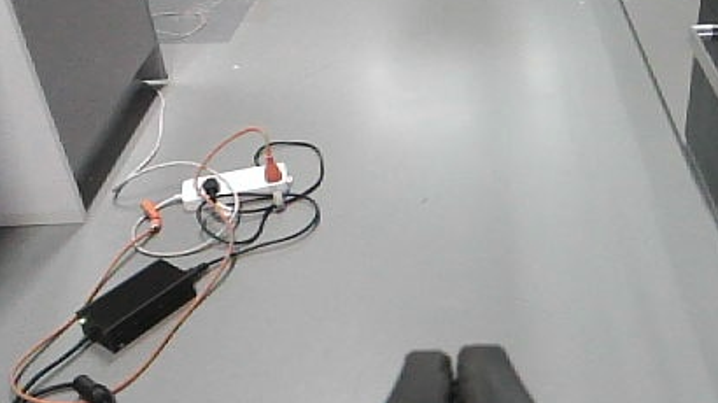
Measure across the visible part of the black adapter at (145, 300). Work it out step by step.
Physical size ≈ 9.6 cm
Endpoints: (131, 277), (160, 322)
Size in the image = √((160 − 131)² + (322 − 277)²) = 54 px
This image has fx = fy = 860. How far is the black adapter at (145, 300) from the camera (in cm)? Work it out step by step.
Distance = focal length × physical size / size in the image = 860 × 9.6 / 54 = 152.9 cm
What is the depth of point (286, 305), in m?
1.496
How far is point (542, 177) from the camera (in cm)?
180.7
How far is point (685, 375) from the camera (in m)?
1.328
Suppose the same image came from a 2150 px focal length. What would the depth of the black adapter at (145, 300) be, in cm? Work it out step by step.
Distance = focal length × physical size / size in the image = 2150 × 9.6 / 54 = 382.2 cm
